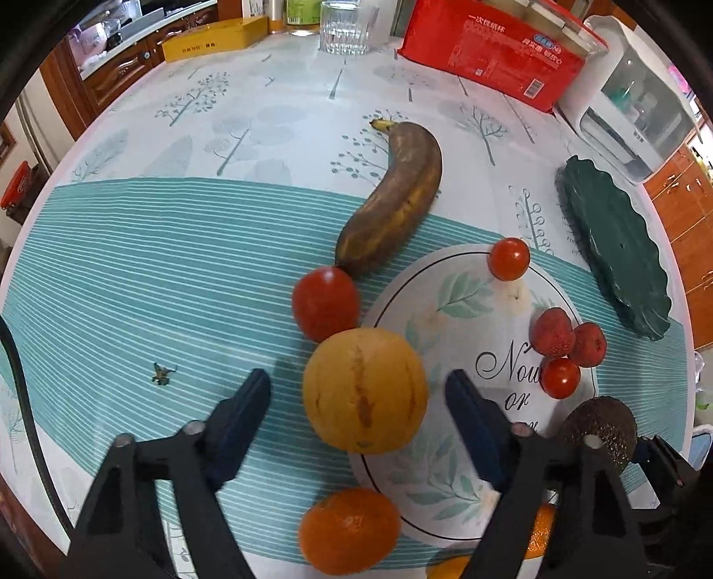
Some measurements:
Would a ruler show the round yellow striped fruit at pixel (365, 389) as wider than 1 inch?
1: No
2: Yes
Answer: 2
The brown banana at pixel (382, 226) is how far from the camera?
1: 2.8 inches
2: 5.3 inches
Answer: 2
